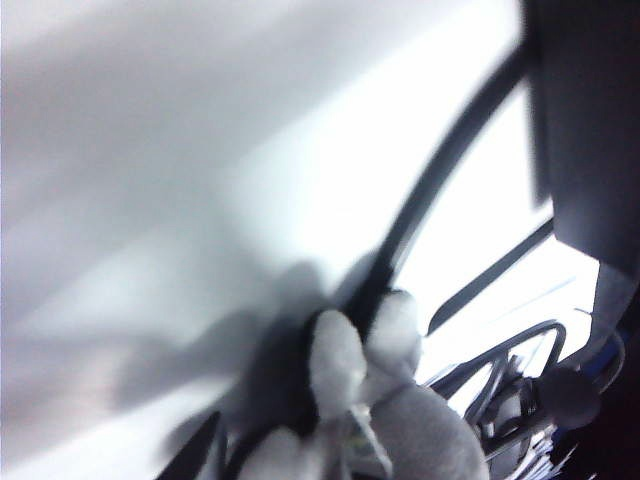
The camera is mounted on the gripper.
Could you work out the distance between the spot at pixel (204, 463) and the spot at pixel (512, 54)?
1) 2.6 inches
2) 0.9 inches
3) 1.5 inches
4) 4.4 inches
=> 4
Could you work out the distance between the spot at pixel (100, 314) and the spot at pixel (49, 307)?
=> 0.3 inches
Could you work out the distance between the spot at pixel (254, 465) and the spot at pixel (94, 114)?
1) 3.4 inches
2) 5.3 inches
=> 1
